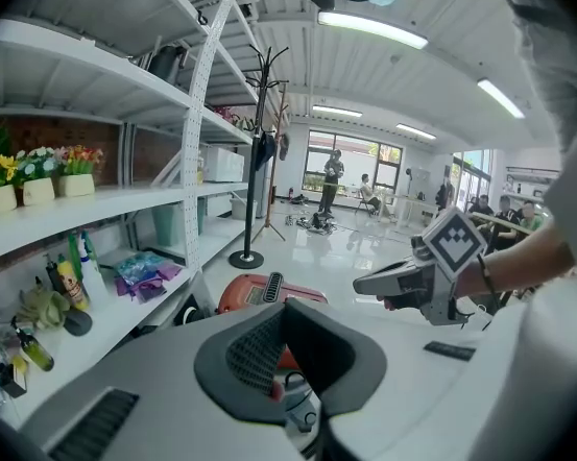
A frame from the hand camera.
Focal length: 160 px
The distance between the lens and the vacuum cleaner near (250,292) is 342mm.
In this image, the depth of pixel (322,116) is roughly 4147mm.
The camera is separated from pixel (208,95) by 1075mm.
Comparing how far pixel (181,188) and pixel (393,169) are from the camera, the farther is pixel (393,169).
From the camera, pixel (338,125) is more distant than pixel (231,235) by 2943mm.
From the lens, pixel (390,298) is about 225mm away.
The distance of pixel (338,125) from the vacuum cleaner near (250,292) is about 5435mm.
